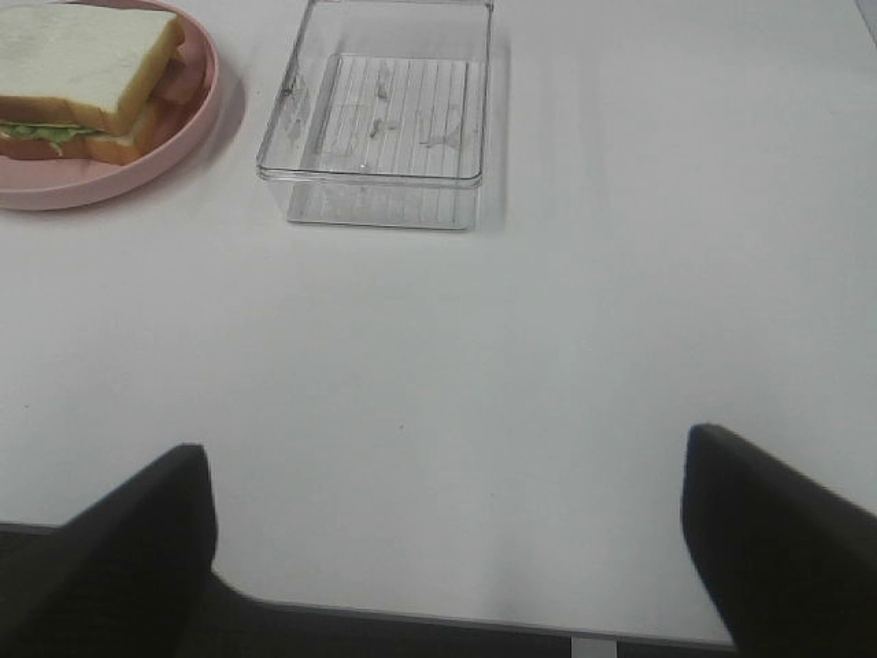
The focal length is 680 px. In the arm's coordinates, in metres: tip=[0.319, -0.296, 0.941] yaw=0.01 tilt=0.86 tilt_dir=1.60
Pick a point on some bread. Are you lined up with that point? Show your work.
Bread: at (84, 65)
Going straight down, the gripper lands at: (433, 601)
Error right in the image: about -0.227 m
Error up in the image: about 0.321 m
Image right, in the arm's axes = (cos(yaw), sin(yaw)) = (cos(0.01), sin(0.01)) = (1.000, 0.010)
Image up, in the arm's axes = (-sin(yaw), cos(yaw)) = (-0.010, 1.000)
Move = error right * image right + error up * image up = -0.227 * (1.000, 0.010) + 0.321 * (-0.010, 1.000) = (-0.230, 0.319) m
New position = tip + move = (0.319, -0.296) + (-0.230, 0.319) = (0.089, 0.023) m
Length of the move = sqrt((-0.230)^2 + 0.319^2) = 0.393 m
Lined up (within 0.02 m)? 0.393 >= 0.02, so no
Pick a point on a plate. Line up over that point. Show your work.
Plate: at (32, 184)
Going straight down, the gripper lands at: (433, 601)
Error right in the image: about -0.257 m
Error up in the image: about 0.250 m
Image right, in the arm's axes = (cos(yaw), sin(yaw)) = (cos(0.01), sin(0.01)) = (1.000, 0.010)
Image up, in the arm's axes = (-sin(yaw), cos(yaw)) = (-0.010, 1.000)
Move = error right * image right + error up * image up = -0.257 * (1.000, 0.010) + 0.250 * (-0.010, 1.000) = (-0.260, 0.247) m
New position = tip + move = (0.319, -0.296) + (-0.260, 0.247) = (0.059, -0.049) m
Length of the move = sqrt((-0.260)^2 + 0.247^2) = 0.359 m
Already lined up (within 0.02 m)? 0.359 >= 0.02, so no
